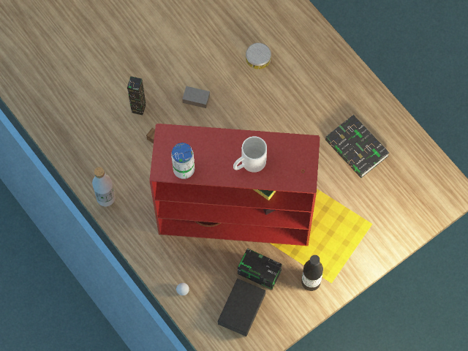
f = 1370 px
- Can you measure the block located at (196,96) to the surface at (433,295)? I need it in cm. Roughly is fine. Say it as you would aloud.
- one hundred thirty-three centimetres
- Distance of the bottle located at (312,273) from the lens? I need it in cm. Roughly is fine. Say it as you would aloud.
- four hundred thirteen centimetres
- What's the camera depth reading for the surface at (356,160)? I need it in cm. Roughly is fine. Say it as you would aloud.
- four hundred forty centimetres
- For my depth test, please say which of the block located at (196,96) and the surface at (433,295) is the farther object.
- the surface at (433,295)
